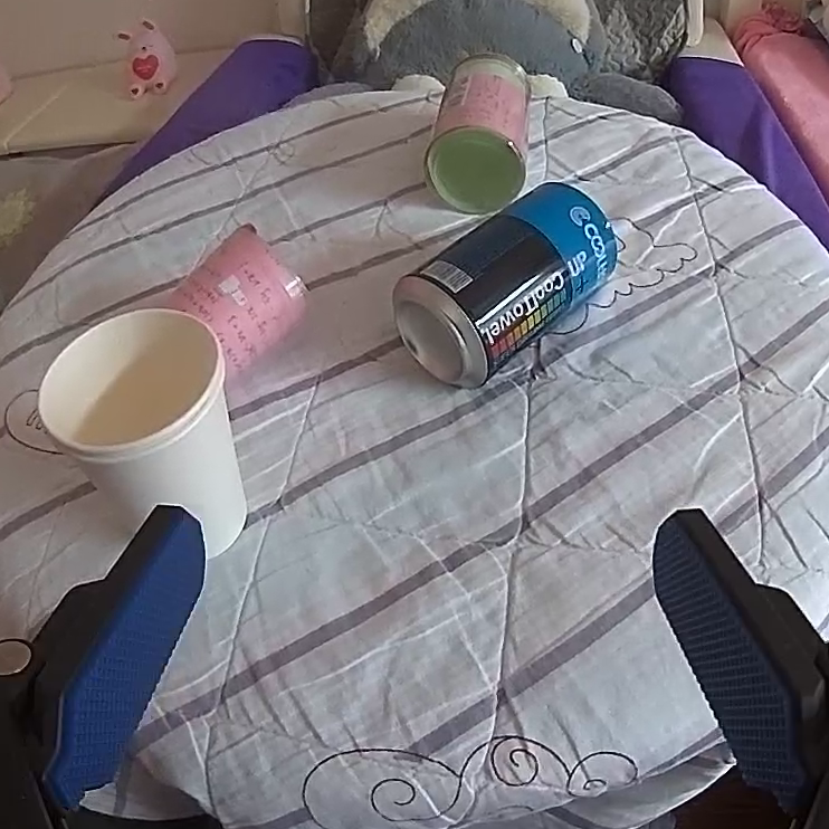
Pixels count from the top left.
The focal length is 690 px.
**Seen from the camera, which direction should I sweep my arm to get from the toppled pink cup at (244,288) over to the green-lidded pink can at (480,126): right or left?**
right

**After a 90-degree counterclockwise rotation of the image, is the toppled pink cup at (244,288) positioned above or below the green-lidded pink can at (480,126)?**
below

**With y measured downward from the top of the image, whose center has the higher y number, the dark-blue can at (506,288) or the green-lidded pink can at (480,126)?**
the dark-blue can

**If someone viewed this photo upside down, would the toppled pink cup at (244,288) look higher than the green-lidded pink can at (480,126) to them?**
yes

